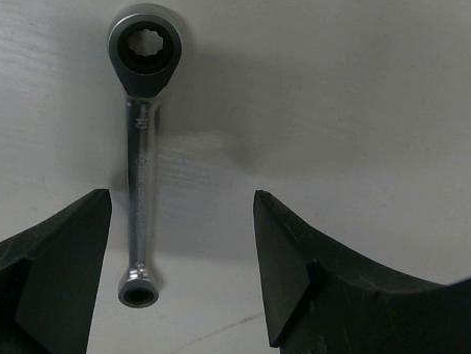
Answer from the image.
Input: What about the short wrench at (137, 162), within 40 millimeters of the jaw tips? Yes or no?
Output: yes
